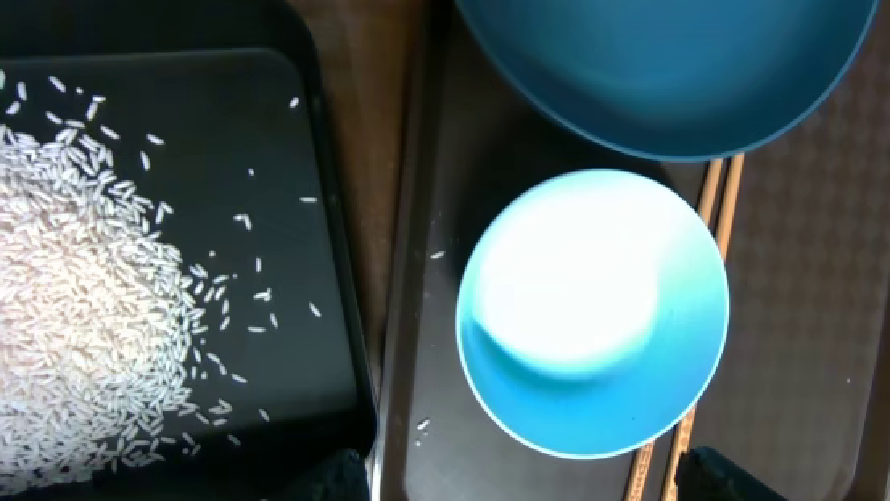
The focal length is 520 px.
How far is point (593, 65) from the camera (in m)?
0.25
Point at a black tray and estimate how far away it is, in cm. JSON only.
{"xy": [306, 401], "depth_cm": 23.4}
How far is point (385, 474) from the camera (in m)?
0.24
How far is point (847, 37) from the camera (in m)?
0.23
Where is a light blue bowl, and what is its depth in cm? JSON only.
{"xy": [594, 314], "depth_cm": 26.1}
